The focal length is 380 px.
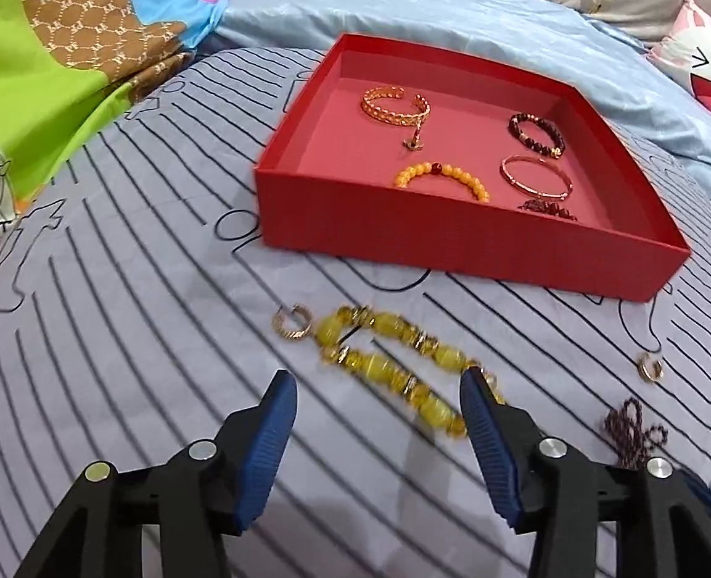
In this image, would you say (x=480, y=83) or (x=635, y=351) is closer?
(x=635, y=351)

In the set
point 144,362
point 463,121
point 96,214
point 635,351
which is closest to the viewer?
point 144,362

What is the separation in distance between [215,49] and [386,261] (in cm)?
45.8

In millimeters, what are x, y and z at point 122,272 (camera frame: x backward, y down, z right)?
(-178, -8, -127)

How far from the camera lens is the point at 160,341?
15.8cm

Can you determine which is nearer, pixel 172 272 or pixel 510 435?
pixel 510 435

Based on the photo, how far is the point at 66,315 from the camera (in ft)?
0.52

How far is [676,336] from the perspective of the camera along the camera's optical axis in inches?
7.07

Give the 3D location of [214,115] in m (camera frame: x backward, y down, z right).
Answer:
(-0.280, -0.144, -0.120)

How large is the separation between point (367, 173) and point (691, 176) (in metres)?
0.47

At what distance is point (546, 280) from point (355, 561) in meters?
0.17

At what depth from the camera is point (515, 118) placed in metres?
0.31

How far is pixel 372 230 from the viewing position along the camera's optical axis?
6.92 inches

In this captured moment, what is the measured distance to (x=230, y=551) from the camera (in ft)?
0.36

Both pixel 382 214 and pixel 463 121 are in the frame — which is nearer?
pixel 382 214

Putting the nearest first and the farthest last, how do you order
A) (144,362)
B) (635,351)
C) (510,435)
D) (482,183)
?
1. (510,435)
2. (144,362)
3. (635,351)
4. (482,183)

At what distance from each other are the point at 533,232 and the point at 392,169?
0.12 meters

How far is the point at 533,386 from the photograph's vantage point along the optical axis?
0.525ft

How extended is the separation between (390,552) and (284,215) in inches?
5.95

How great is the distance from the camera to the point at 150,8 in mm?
345

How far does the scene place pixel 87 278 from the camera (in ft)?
0.57

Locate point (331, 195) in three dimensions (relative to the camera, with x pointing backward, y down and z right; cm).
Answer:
(-16.1, -4.0, -1.1)

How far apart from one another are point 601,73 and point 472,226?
0.54 meters
